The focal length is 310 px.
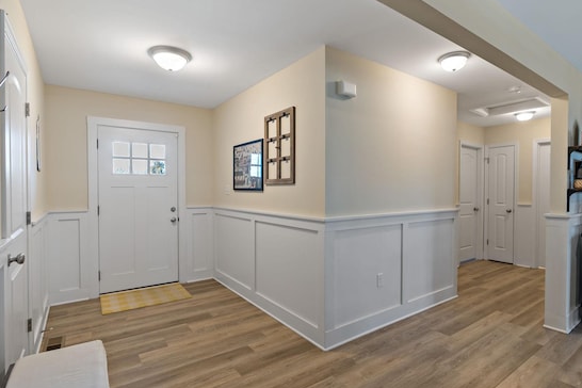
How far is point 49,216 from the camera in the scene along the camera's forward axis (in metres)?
3.51

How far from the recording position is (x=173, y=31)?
2.35m

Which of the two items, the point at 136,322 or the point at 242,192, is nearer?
the point at 136,322

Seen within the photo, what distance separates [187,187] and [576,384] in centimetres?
429

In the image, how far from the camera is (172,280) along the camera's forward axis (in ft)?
14.1

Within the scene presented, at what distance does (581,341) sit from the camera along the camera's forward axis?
8.48 ft

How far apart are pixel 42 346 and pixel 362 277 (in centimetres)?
273

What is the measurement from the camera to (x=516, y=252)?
5.17 m

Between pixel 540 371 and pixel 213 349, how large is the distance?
2.40 meters

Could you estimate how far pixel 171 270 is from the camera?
14.1ft

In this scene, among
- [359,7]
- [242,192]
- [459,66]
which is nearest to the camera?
[359,7]

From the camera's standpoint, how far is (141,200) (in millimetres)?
4092

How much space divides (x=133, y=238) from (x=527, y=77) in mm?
4430

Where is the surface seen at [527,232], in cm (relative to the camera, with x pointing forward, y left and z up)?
(505, -387, -64)

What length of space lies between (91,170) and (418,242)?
12.5ft

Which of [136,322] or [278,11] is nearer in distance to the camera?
[278,11]

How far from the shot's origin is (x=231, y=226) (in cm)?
401

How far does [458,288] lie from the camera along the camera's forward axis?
158 inches

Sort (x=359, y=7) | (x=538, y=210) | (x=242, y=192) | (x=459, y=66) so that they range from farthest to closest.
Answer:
1. (x=538, y=210)
2. (x=242, y=192)
3. (x=459, y=66)
4. (x=359, y=7)

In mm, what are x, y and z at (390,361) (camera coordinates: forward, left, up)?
(2305, -737, -1239)

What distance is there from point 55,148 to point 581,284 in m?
5.68

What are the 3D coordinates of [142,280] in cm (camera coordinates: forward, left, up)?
(412, 192, -112)

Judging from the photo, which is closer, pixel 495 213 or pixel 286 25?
pixel 286 25
